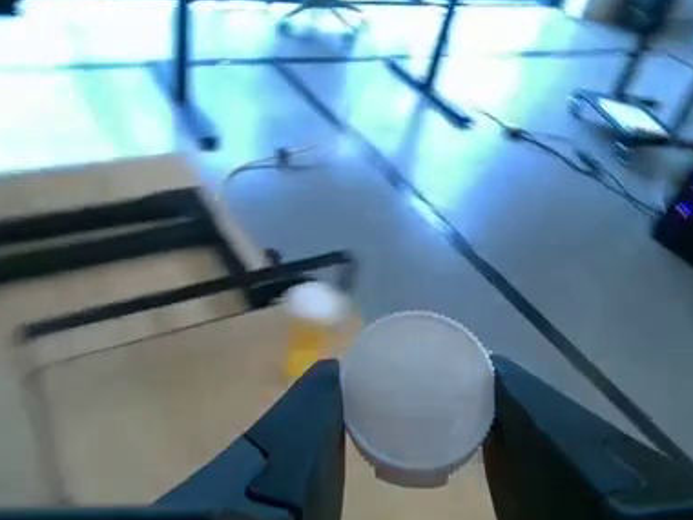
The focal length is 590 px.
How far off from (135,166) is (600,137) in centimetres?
315.0

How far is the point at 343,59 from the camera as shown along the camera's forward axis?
11.200 feet

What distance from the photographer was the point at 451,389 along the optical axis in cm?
9.4

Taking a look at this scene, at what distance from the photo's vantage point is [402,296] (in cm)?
194.6

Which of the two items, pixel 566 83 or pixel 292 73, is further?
pixel 566 83

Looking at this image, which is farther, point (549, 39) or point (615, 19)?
point (615, 19)

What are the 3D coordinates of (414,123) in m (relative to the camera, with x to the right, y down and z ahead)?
(0.343, -0.680, 2.971)

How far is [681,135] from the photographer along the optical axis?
3.195 metres

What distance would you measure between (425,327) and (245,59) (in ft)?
10.622

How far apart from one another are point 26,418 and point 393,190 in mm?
2085

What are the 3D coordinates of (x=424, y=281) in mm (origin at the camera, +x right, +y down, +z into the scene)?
(268, 76, 2031)

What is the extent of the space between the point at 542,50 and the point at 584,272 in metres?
2.586

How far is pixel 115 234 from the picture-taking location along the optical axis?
0.611 m

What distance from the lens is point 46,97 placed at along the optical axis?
212.6 cm

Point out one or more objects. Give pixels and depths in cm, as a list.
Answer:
- white-capped bottle (418, 396): 9.4 cm

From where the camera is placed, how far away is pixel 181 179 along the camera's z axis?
70.5 cm

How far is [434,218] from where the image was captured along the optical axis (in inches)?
92.61

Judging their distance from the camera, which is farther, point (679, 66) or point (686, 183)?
point (679, 66)
